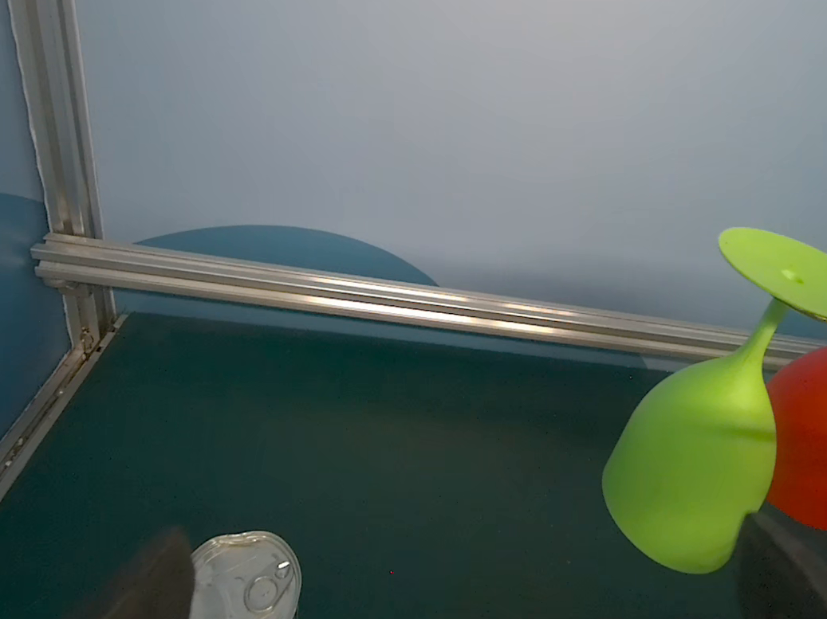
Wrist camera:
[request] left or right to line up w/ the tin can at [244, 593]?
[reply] Left.
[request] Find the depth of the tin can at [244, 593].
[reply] Around 0.312 metres.
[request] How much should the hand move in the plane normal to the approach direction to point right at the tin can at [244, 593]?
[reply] Left by 0.122 metres / down by 0.223 metres.
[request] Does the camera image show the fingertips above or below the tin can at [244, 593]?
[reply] Above.
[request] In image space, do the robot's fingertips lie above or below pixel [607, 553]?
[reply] Above.
